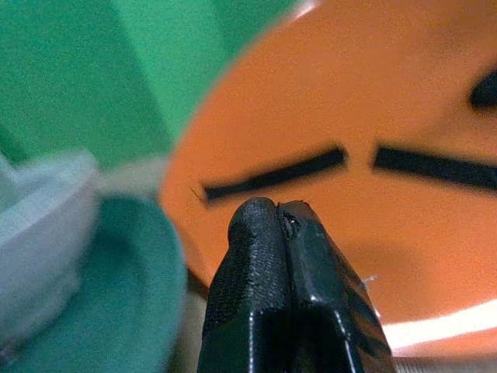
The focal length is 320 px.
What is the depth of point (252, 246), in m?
0.067
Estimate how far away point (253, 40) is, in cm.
27.7
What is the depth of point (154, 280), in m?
0.162
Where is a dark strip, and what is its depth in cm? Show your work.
Position in the image: (328, 159)
Endpoints: (206, 196), (345, 154)
Span in pixels = √((345 - 206)² + (196 - 154)²) = 145 px
Actual span ≈ 8.6 cm
Distance = focal length × actual span / span in pixels = 320 × 8.6 / 145 = 19.0 cm
